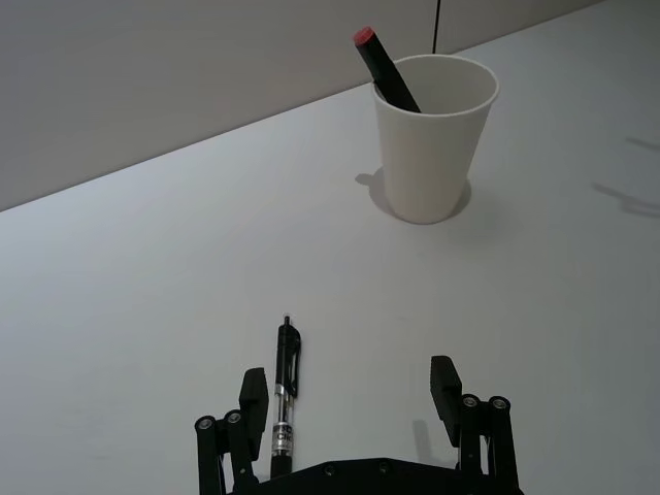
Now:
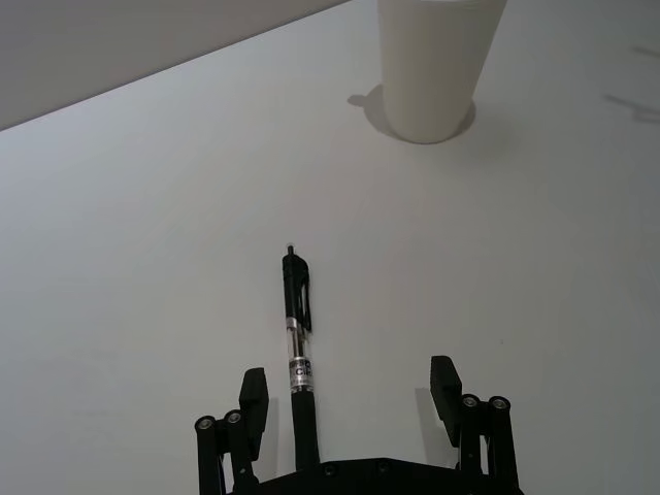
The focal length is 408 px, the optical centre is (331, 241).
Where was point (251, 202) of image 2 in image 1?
[258, 271]
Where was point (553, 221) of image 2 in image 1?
[533, 307]
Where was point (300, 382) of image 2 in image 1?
[280, 446]
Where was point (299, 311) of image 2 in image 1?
[287, 379]
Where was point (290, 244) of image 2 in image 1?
[286, 315]
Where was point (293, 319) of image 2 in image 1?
[281, 386]
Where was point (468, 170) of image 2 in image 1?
[458, 252]
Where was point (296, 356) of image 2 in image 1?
[280, 421]
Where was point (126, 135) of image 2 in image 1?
[159, 202]
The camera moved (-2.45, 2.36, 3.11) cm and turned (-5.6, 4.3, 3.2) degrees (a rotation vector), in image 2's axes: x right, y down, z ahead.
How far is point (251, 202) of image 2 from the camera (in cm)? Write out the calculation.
Same point in image 1: (258, 271)
Lens distortion: small
Corrected for the turn = (258, 271) rotated by (5.6, -4.3, -3.2) degrees = (227, 236)
Shift in y = 236 - 202 = 34 px
Pixels from centre = 236 - 241 = -5 px
Depth = (focal length * move down - pixels from centre * move ahead) / shift = (408 * 2.36 - (-5) * 3.11) / 34 = (962.88 - (-15.55)) / 34 = 978.43 / 34 = 28.8 cm
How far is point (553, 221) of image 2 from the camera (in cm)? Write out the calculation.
Same point in image 1: (533, 307)
Lens distortion: small
Corrected for the turn = (533, 307) rotated by (5.6, -4.3, -3.2) degrees = (497, 255)
Shift in x = 497 - 553 = -56 px
Pixels from centre = 497 - 331 = 166 px
Depth = (focal length * move right - pixels from centre * move ahead) / shift = (408 * (-2.45) - 166 * 3.11) / (-56) = (-999.6 - 516.26) / (-56) = -1515.86 / (-56) = 27.1 cm
